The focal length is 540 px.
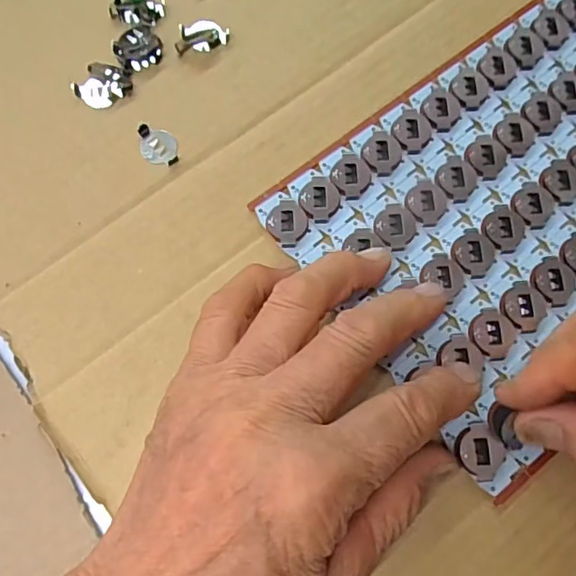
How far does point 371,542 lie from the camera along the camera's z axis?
0.17 metres

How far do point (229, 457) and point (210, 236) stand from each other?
0.11 m

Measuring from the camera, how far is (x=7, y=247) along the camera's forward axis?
9.04 inches

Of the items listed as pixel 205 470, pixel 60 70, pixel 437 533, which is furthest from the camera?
pixel 60 70

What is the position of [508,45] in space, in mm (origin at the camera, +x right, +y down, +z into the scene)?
(105, -115, 255)

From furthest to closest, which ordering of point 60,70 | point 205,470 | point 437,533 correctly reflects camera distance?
point 60,70
point 437,533
point 205,470

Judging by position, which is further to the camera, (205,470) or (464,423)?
(464,423)

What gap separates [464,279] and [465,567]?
0.364ft

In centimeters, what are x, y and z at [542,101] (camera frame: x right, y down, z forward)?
(11.7, -8.6, 24.6)

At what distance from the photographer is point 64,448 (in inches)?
8.19

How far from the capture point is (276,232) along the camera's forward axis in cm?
22.8

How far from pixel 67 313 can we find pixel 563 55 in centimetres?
25.7

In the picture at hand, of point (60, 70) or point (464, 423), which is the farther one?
point (60, 70)

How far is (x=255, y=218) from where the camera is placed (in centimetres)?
23.5

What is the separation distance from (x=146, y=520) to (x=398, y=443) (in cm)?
7.9

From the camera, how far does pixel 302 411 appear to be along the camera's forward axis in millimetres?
158

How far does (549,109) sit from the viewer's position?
246 mm

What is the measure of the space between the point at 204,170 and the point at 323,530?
162 millimetres

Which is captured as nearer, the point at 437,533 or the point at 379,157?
the point at 437,533

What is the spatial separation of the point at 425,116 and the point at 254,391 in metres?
0.15

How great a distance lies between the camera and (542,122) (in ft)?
0.80

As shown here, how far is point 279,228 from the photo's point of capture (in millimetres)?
228

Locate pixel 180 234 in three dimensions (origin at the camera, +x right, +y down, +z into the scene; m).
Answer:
(-0.047, -0.023, 0.233)
